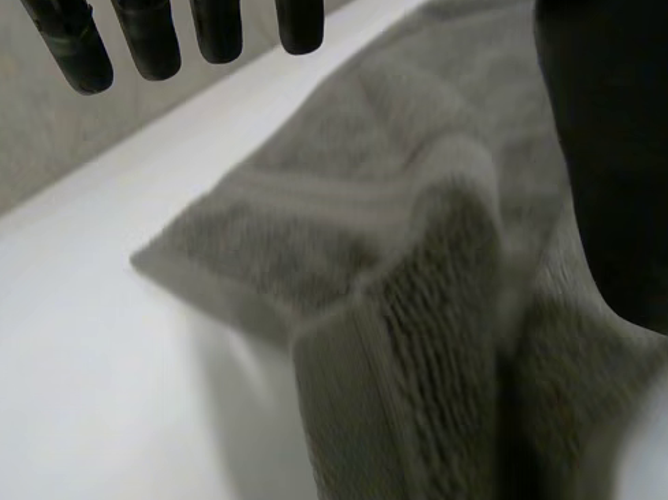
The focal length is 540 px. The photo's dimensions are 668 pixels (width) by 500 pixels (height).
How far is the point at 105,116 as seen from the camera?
65.1cm

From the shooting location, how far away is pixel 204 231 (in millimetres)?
319

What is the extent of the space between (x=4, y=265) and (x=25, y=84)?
229 millimetres

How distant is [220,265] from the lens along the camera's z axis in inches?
11.61

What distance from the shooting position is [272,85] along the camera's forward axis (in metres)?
0.587

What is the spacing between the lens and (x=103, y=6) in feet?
1.975

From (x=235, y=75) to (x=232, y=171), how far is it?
0.358 meters

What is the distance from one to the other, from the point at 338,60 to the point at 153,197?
24.0 cm

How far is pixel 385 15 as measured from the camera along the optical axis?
0.615m

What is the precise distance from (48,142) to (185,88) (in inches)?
7.05

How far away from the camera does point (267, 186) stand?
0.333 m

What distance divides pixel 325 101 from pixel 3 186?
1.526 ft

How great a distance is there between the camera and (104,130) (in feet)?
2.152

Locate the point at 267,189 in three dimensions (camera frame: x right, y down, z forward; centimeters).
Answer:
(-4.1, -3.8, 33.0)

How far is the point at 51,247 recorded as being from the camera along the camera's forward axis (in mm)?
502

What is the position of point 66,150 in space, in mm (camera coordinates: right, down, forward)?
(-331, -122, 646)

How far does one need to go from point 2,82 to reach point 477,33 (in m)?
0.528

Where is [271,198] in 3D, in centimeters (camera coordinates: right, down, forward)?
(-3.7, -3.1, 31.8)
